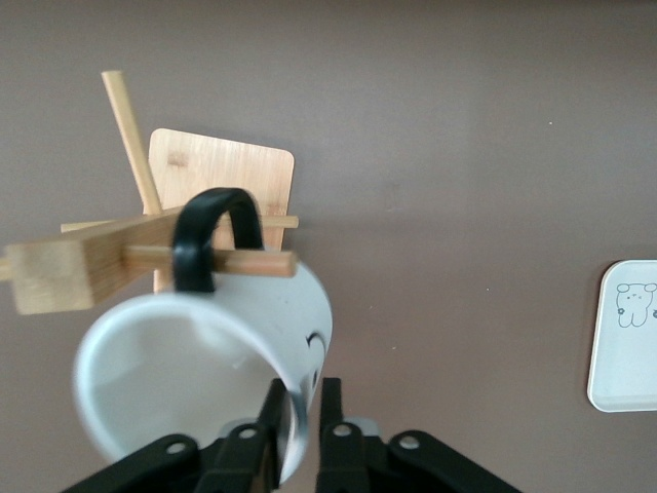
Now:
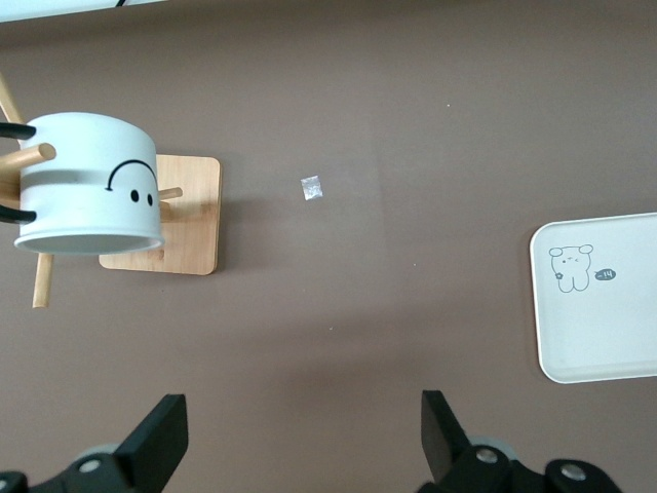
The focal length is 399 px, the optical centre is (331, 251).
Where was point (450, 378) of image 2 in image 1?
[502, 401]
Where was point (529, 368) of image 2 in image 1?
[576, 394]
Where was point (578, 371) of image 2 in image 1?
[619, 400]
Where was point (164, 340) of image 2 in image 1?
hidden
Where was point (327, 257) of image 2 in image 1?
[401, 274]
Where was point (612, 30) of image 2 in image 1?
out of view
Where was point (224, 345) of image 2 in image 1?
hidden
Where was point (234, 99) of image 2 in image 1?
[317, 81]
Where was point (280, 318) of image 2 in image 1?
[343, 335]
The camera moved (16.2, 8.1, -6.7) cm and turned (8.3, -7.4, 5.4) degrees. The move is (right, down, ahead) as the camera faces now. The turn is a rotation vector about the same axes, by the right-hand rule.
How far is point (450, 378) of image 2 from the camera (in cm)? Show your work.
In image 1: (502, 401)
Lens distortion: small
Corrected for the turn = (502, 401) rotated by (-8.3, 7.4, -5.4) degrees = (601, 463)
Disparity in x = 601 - 450 = 151 px
Pixels from centre = 601 - 331 = 270 px
Depth = (focal length · move right - pixels from centre · move ahead) / disparity = (399 · 16.2 - 270 · (-6.7)) / 151 = (6463.8 - (-1809)) / 151 = 8272.8 / 151 = 54.8 cm
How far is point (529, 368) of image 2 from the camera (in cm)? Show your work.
In image 1: (576, 394)
Lens distortion: small
Corrected for the turn = (576, 394) rotated by (-8.3, 7.4, -5.4) degrees = (692, 451)
Disparity in x = 692 - 529 = 163 px
Pixels from centre = 692 - 331 = 361 px
Depth = (focal length · move right - pixels from centre · move ahead) / disparity = (399 · 16.2 - 361 · (-6.7)) / 163 = (6463.8 - (-2418.7)) / 163 = 8882.5 / 163 = 54.5 cm
